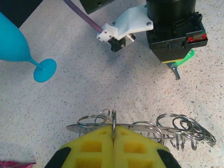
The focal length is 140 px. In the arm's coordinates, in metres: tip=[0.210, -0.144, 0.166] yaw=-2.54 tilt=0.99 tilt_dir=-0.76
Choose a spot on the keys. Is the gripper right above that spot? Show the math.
Keys: at (175, 71)
Going straight down, the gripper lands at: (142, 146)
Error right in the picture ≈ 0.074 m
Error up in the picture ≈ 0.127 m
Picture right, in the arm's axes = (cos(yaw), sin(yaw)) = (cos(-2.54), sin(-2.54)) = (-0.824, -0.566)
Picture up, in the arm's axes = (-sin(yaw), cos(yaw)) = (0.566, -0.824)
Move = error right × picture right + error up × picture up = 0.074 × (-0.824, -0.566) + 0.127 × (0.566, -0.824) = (0.011, -0.147) m
Goal = tip + move = (0.210, -0.144) + (0.011, -0.147) = (0.221, -0.291) m
Distance to move = √(0.011² + (-0.147)²) = 0.147 m
Lined up (within 0.02 m)? 0.147 ≥ 0.02, so no
